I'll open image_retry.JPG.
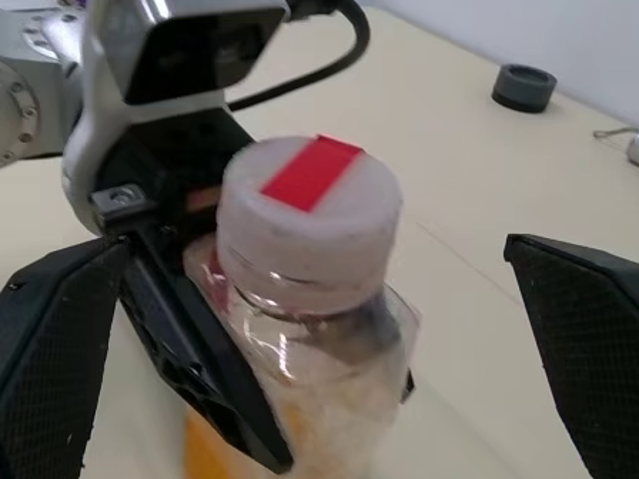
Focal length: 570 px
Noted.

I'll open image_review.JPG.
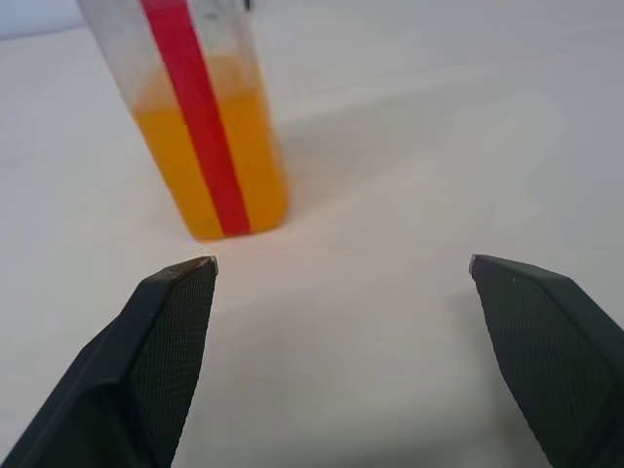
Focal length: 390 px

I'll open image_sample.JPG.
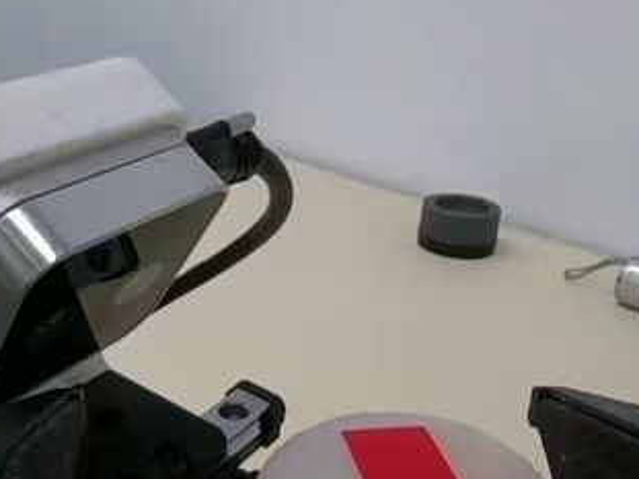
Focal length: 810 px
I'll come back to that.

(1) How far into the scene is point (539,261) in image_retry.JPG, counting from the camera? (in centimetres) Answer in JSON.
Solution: {"estimate_cm": 9.7}
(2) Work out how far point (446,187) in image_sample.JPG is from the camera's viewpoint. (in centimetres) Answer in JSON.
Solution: {"estimate_cm": 80.6}
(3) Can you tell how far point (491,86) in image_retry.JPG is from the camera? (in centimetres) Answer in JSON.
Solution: {"estimate_cm": 72.1}
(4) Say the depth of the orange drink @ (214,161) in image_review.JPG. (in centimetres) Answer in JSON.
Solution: {"estimate_cm": 13.4}
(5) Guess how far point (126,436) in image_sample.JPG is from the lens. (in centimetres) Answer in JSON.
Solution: {"estimate_cm": 16.1}
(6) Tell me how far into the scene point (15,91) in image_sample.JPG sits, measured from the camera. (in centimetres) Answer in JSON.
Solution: {"estimate_cm": 11.7}
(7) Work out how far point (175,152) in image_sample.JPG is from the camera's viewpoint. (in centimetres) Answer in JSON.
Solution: {"estimate_cm": 12.9}
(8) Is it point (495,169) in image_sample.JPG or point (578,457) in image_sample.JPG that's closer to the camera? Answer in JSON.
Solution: {"estimate": "point (578,457) in image_sample.JPG"}
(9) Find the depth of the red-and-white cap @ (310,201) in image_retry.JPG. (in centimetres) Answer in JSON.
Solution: {"estimate_cm": 11.6}
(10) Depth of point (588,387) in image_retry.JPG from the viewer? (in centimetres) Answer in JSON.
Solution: {"estimate_cm": 8.5}
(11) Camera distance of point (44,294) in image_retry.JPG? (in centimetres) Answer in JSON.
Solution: {"estimate_cm": 7.0}
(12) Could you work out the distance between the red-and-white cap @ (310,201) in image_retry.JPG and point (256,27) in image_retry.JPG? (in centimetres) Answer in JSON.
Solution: {"estimate_cm": 6.4}
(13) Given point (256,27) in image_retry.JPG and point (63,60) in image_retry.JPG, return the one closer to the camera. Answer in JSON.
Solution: {"estimate": "point (256,27) in image_retry.JPG"}
